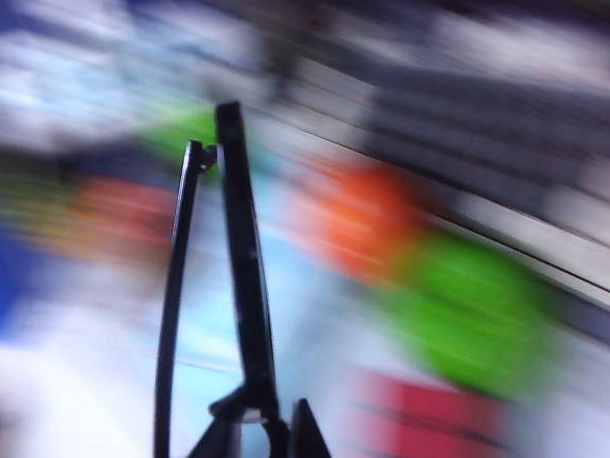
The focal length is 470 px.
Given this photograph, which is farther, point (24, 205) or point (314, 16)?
point (24, 205)

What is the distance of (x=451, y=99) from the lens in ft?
1.084

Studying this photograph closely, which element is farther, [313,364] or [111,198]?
[111,198]

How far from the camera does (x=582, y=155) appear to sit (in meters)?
0.256

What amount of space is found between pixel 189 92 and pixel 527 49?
0.344 meters

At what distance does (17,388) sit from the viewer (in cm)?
61.1

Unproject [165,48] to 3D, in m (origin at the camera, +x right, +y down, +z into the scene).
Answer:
(-0.149, -0.194, 0.513)

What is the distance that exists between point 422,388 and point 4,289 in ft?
1.782

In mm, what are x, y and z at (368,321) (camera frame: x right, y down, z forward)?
(46, 67, 346)

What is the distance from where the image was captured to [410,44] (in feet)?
1.238

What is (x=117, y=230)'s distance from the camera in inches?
19.15

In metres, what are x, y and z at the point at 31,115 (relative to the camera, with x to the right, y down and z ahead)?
(-0.282, -0.117, 0.497)

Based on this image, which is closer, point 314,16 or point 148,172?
point 314,16

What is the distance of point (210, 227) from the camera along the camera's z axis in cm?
43.6

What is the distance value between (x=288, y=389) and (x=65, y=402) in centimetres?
35.4

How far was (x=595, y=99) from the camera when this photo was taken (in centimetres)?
26.0

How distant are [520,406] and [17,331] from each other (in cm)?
59.3

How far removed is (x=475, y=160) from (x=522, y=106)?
4.2 centimetres

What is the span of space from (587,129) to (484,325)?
0.125 m

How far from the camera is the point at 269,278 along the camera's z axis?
0.369m

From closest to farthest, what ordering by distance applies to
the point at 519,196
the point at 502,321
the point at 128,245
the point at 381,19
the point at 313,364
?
the point at 502,321 → the point at 519,196 → the point at 313,364 → the point at 381,19 → the point at 128,245

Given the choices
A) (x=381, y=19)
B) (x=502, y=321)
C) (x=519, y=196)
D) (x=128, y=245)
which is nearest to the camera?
(x=502, y=321)

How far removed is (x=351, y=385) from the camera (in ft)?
1.096
